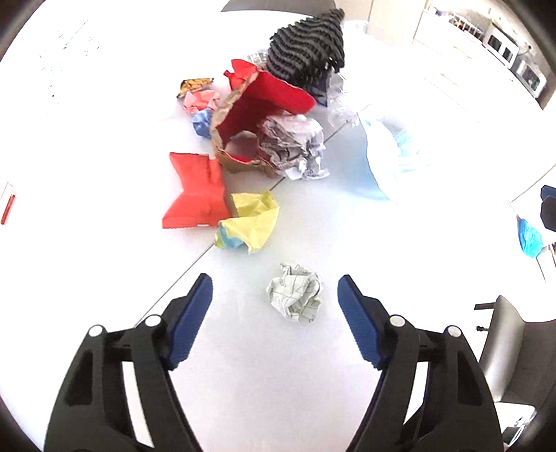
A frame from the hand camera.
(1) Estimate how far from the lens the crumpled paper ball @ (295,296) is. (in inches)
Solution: 5.0
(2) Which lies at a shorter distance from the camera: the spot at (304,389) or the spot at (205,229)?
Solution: spot at (304,389)
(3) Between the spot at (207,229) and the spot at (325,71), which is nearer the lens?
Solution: spot at (325,71)
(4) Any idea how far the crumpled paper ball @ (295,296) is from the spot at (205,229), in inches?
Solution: 3.5
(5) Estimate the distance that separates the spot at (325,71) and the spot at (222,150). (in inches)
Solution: 3.9
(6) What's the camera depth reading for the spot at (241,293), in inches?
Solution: 5.9
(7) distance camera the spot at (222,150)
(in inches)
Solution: 4.7
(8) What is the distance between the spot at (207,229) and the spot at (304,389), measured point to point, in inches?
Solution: 5.8
